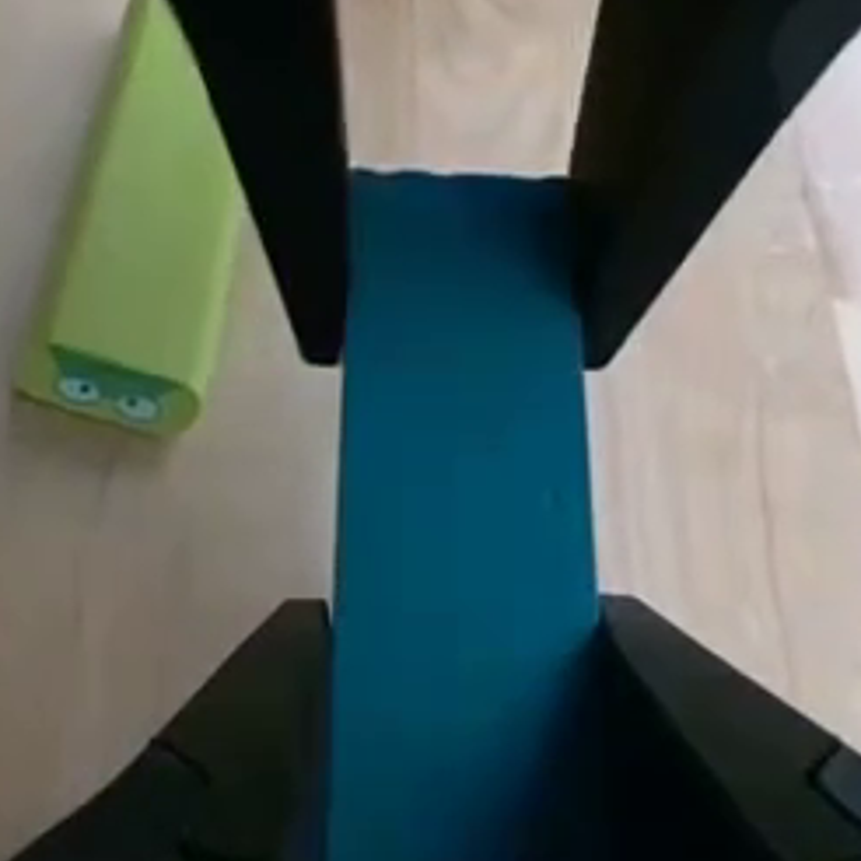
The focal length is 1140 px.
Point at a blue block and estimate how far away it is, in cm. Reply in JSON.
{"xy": [467, 782], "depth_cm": 9.2}
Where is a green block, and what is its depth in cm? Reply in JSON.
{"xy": [124, 344], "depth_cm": 15.3}
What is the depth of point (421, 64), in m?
0.223
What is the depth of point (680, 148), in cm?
10.0
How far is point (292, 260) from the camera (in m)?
0.110
